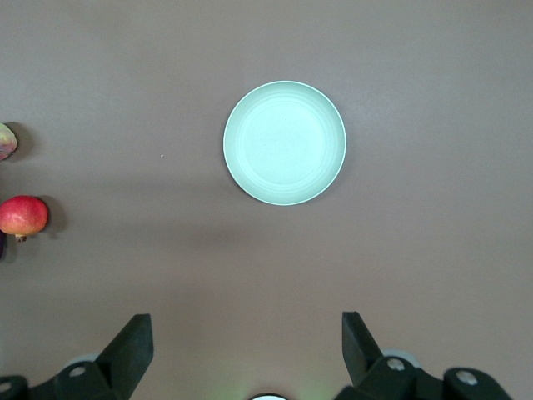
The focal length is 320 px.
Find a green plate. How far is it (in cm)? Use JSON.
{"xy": [285, 144], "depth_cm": 60.6}
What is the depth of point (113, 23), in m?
0.583
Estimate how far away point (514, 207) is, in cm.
61.0
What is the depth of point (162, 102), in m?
0.605
